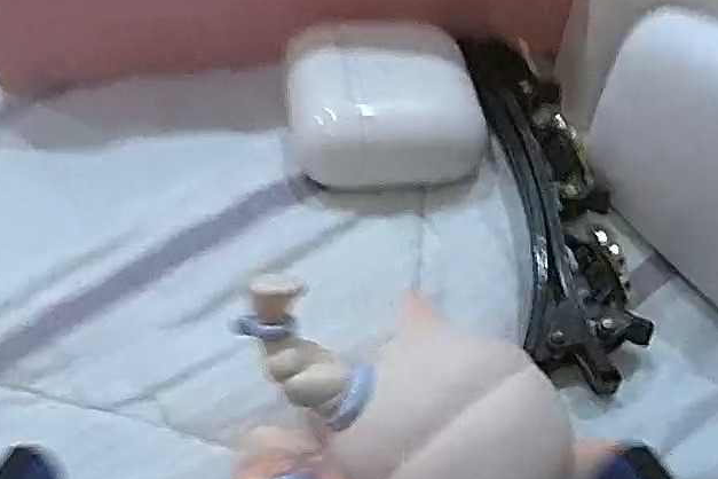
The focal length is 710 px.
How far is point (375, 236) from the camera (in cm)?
14.7
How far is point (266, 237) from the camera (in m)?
0.147
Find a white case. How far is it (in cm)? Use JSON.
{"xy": [381, 99], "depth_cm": 14.6}
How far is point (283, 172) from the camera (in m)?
0.156
